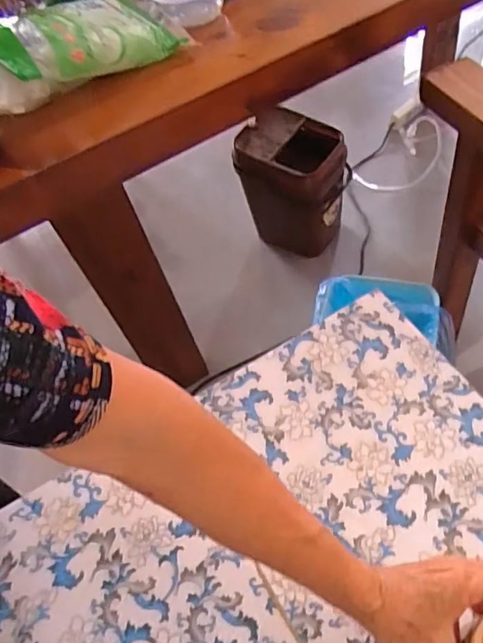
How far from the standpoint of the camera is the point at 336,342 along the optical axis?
640 millimetres

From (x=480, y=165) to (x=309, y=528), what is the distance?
0.655m

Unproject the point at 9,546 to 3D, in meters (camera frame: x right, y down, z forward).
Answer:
(-0.231, 0.227, 0.572)

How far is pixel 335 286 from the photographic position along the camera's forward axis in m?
1.065

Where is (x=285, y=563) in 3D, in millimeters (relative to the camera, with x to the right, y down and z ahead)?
(30, 157, 351)

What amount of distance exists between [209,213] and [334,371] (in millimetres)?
1039

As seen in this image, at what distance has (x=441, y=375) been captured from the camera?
59.3 cm

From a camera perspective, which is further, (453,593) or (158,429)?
(453,593)

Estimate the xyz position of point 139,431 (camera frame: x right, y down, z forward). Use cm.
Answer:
(-5.5, 6.1, 30.7)

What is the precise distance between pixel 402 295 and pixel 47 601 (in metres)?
0.758

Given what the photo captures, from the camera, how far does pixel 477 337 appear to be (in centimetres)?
172.2

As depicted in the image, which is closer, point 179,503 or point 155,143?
point 179,503

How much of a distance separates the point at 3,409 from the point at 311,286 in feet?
4.134

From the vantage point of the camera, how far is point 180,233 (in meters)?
1.615

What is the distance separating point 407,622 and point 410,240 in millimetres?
1247

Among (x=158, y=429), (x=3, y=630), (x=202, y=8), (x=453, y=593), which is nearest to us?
(x=158, y=429)

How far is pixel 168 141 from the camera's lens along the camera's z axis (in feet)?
2.383

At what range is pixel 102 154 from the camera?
0.735 m

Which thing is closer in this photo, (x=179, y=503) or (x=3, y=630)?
(x=179, y=503)

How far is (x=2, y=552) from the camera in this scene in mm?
570

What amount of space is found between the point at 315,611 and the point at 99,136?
1.961ft

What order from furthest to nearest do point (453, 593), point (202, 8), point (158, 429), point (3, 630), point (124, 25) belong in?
point (202, 8) → point (124, 25) → point (3, 630) → point (453, 593) → point (158, 429)

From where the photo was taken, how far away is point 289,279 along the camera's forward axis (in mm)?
1492
